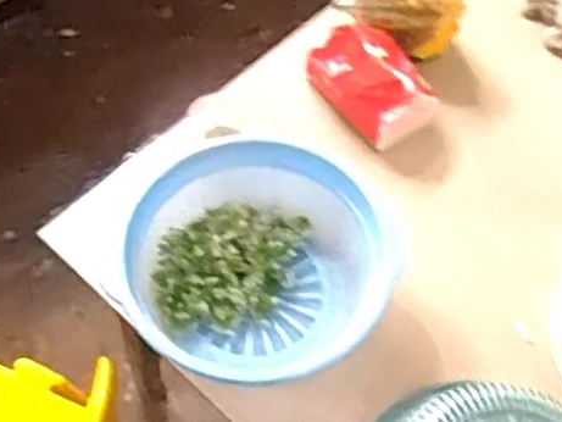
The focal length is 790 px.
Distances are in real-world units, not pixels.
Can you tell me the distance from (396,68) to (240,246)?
0.281 m

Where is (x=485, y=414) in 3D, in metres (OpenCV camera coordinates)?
(0.177, 0.175, 0.686)

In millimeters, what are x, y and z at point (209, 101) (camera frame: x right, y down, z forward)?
(-86, -130, 940)

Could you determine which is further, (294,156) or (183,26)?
(183,26)

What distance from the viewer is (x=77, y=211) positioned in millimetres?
898

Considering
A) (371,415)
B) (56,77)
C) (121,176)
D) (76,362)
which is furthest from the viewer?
(56,77)

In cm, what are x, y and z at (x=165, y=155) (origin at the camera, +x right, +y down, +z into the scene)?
(-13.9, -6.7, 94.4)

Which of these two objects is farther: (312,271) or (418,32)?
(418,32)

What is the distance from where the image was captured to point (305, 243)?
871mm

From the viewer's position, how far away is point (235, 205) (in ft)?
2.815

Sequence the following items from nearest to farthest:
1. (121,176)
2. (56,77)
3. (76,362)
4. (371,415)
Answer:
(371,415) → (121,176) → (76,362) → (56,77)

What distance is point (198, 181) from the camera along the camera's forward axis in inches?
33.11

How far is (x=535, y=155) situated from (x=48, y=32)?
48.35 inches

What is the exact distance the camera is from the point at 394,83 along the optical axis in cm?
88.8

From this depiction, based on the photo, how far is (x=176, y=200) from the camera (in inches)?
33.10

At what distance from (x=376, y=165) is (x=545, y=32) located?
313 mm

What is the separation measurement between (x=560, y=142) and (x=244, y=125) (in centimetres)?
38.2

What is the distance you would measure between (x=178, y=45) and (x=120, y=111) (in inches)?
8.66

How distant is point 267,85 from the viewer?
0.980 meters

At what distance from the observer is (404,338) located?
2.706 ft

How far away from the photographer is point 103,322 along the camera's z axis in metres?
1.411

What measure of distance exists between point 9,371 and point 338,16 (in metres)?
0.654

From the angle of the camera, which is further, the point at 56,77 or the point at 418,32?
the point at 56,77
